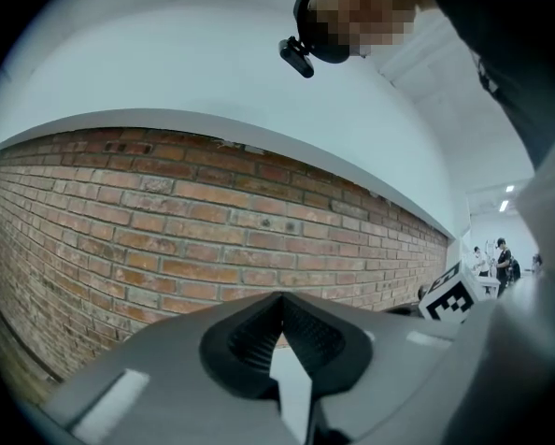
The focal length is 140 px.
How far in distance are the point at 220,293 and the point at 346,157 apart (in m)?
0.577

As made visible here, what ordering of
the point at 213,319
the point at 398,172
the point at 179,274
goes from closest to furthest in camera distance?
the point at 213,319
the point at 179,274
the point at 398,172

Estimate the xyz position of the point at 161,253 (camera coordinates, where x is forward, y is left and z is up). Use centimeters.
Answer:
(34.6, 34.2, -8.9)

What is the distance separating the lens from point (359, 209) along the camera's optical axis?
584 millimetres

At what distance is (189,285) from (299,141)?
523 mm

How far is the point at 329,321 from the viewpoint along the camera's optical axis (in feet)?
0.194

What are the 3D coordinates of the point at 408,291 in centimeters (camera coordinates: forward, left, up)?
(69.9, -91.2, -47.8)

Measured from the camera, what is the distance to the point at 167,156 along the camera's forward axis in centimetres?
37.3

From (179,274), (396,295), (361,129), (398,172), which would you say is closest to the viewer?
(179,274)

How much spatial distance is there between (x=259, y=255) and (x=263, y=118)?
0.396 metres

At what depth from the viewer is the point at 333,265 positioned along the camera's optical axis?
51.3 cm

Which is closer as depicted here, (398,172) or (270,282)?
(270,282)

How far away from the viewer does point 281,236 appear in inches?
18.17

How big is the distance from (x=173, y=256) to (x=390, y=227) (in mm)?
978

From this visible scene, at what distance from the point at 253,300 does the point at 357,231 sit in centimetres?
60.4

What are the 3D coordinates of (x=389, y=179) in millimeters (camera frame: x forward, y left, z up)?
(477, -458, 184)

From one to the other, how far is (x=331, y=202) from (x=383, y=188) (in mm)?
254

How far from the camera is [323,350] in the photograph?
0.059m

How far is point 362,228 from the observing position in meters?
0.581

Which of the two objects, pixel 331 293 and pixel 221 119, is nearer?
pixel 221 119

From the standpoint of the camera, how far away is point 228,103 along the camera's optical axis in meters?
0.303

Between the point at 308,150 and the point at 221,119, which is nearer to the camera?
the point at 221,119

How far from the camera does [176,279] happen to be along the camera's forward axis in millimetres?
352
